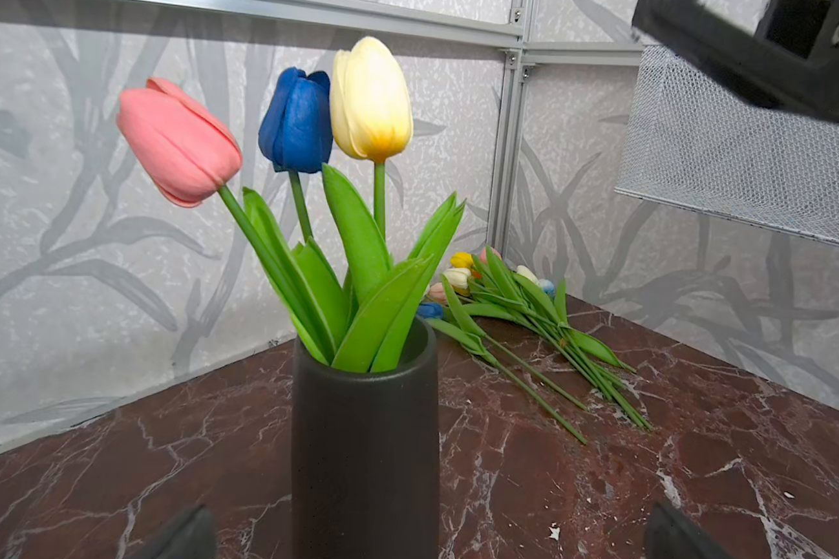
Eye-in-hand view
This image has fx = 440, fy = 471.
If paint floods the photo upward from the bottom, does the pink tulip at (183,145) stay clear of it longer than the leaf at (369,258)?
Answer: yes
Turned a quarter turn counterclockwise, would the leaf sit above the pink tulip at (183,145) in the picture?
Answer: yes
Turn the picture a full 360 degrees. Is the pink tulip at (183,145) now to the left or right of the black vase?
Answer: left
